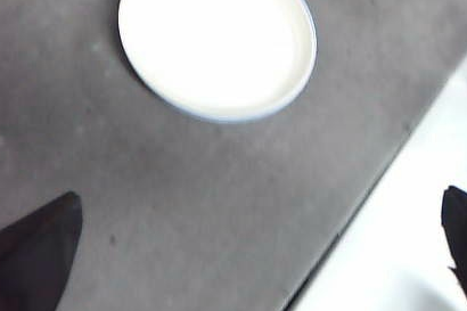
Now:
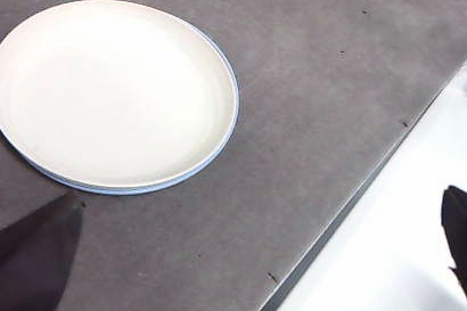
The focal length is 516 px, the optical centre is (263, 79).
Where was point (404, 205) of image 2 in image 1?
[402, 214]
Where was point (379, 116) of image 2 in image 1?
[383, 122]
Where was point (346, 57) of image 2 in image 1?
[353, 58]
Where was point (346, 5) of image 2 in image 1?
out of view
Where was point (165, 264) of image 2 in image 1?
[190, 290]
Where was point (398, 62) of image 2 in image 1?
[403, 58]
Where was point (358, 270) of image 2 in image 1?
[358, 281]
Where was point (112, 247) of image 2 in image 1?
[143, 279]
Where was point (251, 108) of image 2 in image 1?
[260, 126]
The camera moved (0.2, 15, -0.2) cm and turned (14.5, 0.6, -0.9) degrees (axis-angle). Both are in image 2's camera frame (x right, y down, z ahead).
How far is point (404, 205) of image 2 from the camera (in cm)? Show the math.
In image 1: (402, 214)
Lens distortion: small
Corrected for the turn = (402, 214) rotated by (-14.5, -0.6, 0.9) degrees = (407, 369)
Parallax in y = 369 − 205 = 164 px
Pixels from centre = 369 − 79 = 290 px
Depth = (focal length × move down − pixels from centre × move ahead) / parallax = (516 × 15 − 290 × (-0.2)) / 164 = (7740 − (-58)) / 164 = 7798 / 164 = 47.5 cm
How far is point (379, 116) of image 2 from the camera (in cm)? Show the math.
In image 1: (383, 122)
Lens distortion: small
Corrected for the turn = (383, 122) rotated by (-14.5, -0.6, 0.9) degrees = (382, 261)
Parallax in y = 261 − 116 = 145 px
Pixels from centre = 261 − 79 = 182 px
Depth = (focal length × move down − pixels from centre × move ahead) / parallax = (516 × 15 − 182 × (-0.2)) / 145 = (7740 − (-36.4)) / 145 = 7776.4 / 145 = 53.6 cm
